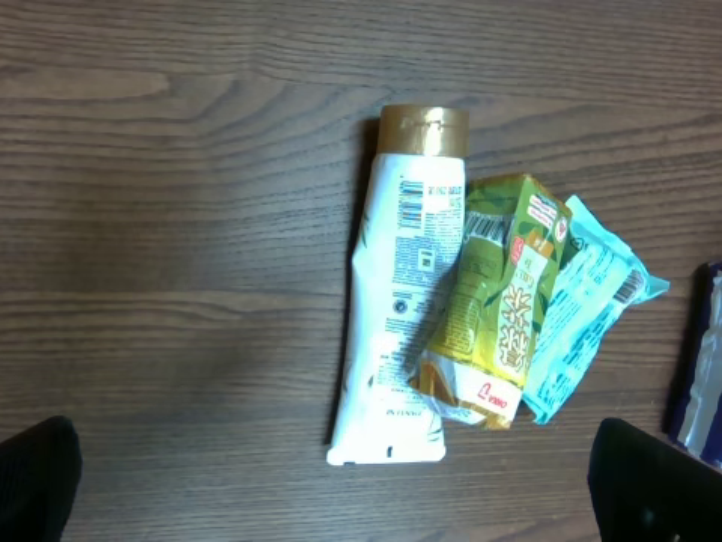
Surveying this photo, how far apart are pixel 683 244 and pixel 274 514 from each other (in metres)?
0.331

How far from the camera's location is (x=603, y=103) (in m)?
0.332

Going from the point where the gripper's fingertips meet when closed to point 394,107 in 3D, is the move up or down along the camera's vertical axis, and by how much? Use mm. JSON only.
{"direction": "up", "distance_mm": 121}

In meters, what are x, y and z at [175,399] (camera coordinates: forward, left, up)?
(0.281, 0.110, -0.076)

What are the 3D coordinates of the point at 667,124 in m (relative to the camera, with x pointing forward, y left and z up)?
(0.344, -0.207, 0.099)

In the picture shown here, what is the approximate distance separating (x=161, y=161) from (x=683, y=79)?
346 mm

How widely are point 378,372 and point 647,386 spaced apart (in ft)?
0.684

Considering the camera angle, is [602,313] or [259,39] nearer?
[259,39]

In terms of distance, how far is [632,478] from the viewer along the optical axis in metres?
0.081

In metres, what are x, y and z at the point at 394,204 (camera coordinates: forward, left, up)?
(0.264, -0.018, 0.036)

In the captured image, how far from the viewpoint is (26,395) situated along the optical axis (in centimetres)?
26.1

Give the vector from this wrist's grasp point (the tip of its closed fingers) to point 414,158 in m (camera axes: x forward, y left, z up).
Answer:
(0.165, -0.035, 0.093)

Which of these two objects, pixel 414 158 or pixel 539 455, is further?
pixel 539 455

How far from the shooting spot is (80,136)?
25.8 centimetres

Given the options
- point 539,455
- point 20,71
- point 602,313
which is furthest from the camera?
point 539,455

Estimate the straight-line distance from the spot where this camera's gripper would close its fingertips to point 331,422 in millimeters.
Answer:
218

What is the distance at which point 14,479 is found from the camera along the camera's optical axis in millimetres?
73

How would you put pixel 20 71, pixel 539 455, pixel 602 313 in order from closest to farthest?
pixel 20 71 < pixel 602 313 < pixel 539 455

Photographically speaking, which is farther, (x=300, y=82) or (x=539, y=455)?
(x=539, y=455)

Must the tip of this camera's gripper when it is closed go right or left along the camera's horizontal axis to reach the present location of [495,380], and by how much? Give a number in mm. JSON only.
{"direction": "right", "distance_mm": 75}

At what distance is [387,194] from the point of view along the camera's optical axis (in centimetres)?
26.5

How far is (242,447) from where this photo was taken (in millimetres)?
293

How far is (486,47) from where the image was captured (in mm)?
310

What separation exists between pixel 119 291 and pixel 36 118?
0.341 feet

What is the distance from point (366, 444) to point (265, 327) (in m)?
0.092

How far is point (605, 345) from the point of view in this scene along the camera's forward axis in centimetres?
34.6

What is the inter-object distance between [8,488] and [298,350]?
8.84 inches
